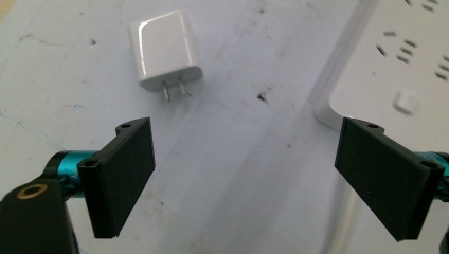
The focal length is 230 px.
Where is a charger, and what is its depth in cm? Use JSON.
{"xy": [164, 51], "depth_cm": 16.3}
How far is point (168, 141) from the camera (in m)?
0.181
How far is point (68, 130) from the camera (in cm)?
18.9
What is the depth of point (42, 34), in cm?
20.7
